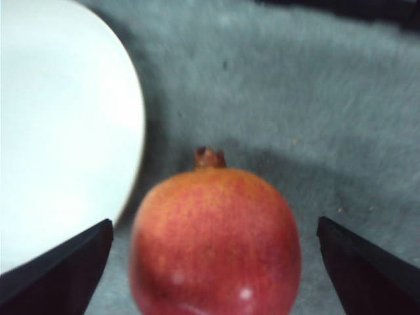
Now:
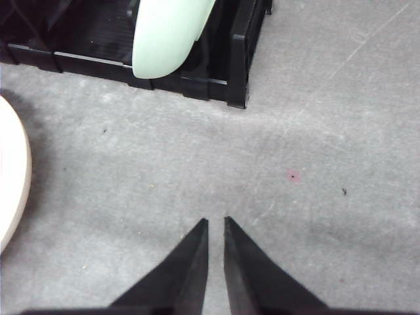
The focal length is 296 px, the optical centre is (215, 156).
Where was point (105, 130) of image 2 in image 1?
[225, 64]
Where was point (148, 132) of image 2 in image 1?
[284, 68]
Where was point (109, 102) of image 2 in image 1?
[229, 25]
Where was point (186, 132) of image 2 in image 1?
[339, 69]
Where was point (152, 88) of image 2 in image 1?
[287, 4]
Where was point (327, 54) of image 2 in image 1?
out of view
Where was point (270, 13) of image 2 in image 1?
out of view
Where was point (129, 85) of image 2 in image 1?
[255, 1]
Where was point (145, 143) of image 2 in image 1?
[281, 84]
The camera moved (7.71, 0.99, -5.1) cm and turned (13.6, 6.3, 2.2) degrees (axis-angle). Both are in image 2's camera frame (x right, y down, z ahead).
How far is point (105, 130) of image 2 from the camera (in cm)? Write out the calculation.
In image 1: (225, 64)
Lens distortion: small
With the camera's turn undone = (225, 64) rotated by (-13.6, -6.3, -2.2) degrees = (190, 137)
Disparity in x = 190 − 105 = 85 px
Pixels from centre = 190 − 215 = -25 px
Depth = (focal length × move right − pixels from centre × move ahead) / disparity = (296 × 7.71 − (-25) × (-5.1)) / 85 = (2282.16 − 127.5) / 85 = 2154.66 / 85 = 25.3 cm
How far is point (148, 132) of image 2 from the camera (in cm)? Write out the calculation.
In image 1: (284, 68)
Lens distortion: small
With the camera's turn undone = (284, 68) rotated by (-13.6, -6.3, -2.2) degrees = (246, 140)
Disparity in x = 246 − 148 = 98 px
Pixels from centre = 246 − 215 = 31 px
Depth = (focal length × move right − pixels from centre × move ahead) / disparity = (296 × 7.71 − 31 × (-5.1)) / 98 = (2282.16 − (-158.1)) / 98 = 2440.26 / 98 = 24.9 cm
